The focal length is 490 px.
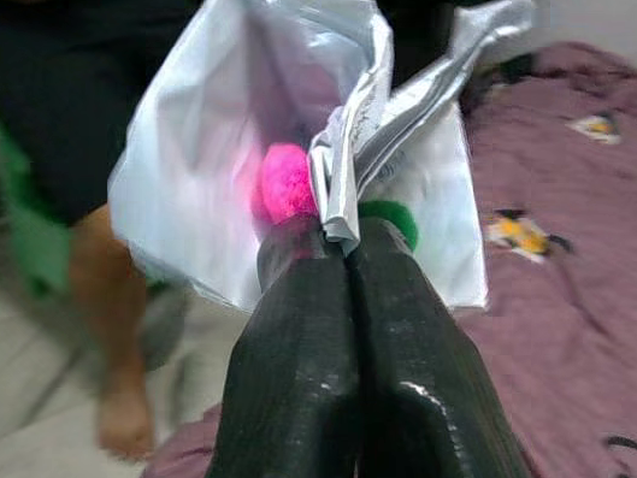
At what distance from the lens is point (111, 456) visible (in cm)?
84.9

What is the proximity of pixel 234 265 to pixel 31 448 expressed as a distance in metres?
0.940

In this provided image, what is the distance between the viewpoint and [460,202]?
128mm

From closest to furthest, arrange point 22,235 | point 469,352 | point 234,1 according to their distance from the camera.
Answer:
point 469,352 < point 234,1 < point 22,235

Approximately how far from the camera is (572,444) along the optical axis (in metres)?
0.410

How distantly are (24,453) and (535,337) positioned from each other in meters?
0.842

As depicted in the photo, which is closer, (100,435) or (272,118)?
(272,118)

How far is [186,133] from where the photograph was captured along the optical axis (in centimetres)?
12.4

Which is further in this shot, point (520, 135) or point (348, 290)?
point (520, 135)

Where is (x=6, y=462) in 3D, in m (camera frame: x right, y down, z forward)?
(-0.530, 0.380, 0.825)

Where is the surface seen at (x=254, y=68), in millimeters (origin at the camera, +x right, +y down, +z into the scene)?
(-18, -48, 134)

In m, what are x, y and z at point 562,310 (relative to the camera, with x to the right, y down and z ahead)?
(0.269, 0.078, 0.552)

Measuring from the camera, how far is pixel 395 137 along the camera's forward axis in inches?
4.22

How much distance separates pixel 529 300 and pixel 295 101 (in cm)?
50.2

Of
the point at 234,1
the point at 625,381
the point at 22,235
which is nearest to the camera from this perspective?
the point at 234,1

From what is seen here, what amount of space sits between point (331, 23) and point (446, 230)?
6.1cm

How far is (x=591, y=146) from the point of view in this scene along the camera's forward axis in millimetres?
900

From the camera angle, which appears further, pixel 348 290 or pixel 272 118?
pixel 272 118

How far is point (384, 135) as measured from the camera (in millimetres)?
105

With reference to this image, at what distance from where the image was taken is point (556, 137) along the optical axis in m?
0.914

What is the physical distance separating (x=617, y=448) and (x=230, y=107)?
43.9 cm

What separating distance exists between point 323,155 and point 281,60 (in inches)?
2.18

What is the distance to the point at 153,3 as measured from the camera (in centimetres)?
81.9
